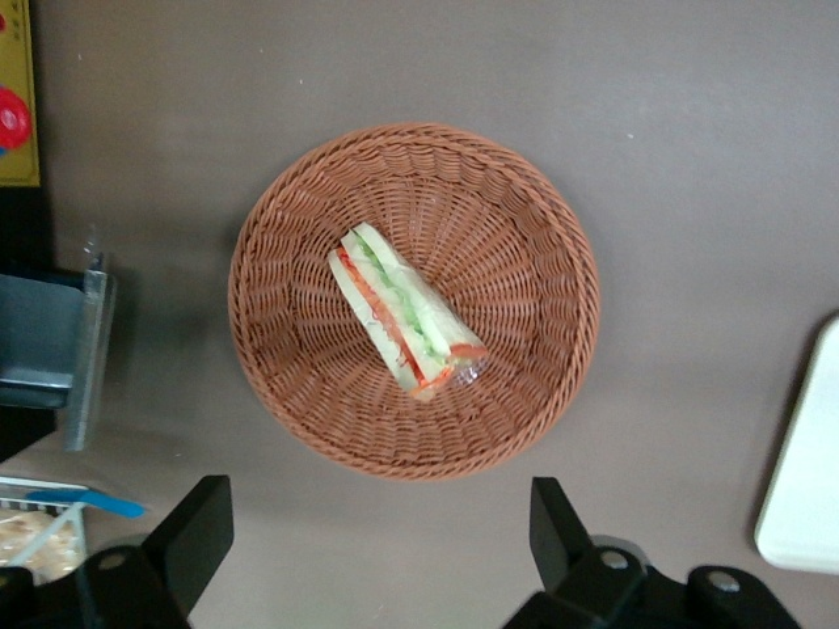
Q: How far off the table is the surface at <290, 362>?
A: approx. 0.028 m
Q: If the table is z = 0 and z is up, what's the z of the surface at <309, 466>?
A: approx. 0.000 m
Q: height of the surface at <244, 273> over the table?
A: approx. 0.058 m
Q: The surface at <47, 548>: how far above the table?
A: approx. 0.046 m
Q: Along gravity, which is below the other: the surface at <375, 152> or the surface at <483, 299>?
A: the surface at <483, 299>
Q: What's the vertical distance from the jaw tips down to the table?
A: approx. 0.299 m
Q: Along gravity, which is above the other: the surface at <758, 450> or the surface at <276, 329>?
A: the surface at <276, 329>
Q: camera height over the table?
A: approx. 0.439 m
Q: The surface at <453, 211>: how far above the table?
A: approx. 0.016 m
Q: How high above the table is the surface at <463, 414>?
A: approx. 0.017 m
